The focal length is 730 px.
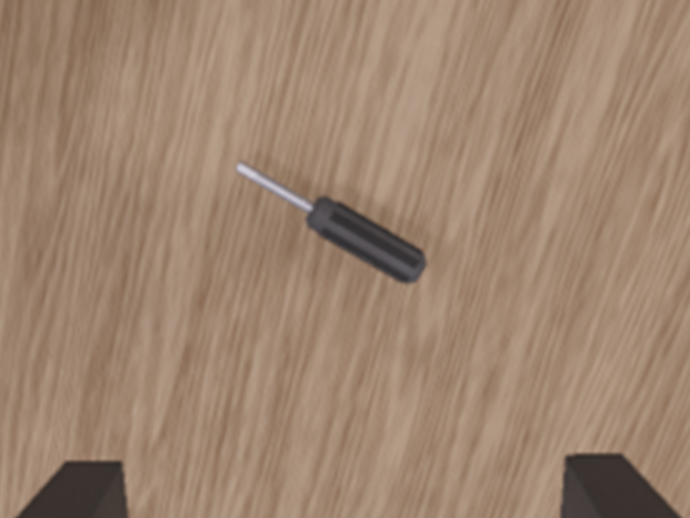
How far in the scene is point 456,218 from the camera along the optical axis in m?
0.39

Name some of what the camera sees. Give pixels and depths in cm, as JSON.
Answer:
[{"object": "screwdriver", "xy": [351, 231], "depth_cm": 37.0}]

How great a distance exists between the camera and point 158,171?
38.3cm

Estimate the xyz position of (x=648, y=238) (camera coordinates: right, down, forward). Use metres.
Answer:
(0.163, -0.011, 0.392)

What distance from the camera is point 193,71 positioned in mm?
373

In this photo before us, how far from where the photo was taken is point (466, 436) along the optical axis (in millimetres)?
416

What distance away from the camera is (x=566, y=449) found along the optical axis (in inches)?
16.46

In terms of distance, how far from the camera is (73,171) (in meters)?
0.38

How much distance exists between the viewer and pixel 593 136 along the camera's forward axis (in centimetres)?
38.0

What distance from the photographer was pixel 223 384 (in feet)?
1.34

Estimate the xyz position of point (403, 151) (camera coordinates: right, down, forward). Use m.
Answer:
(0.031, -0.056, 0.382)
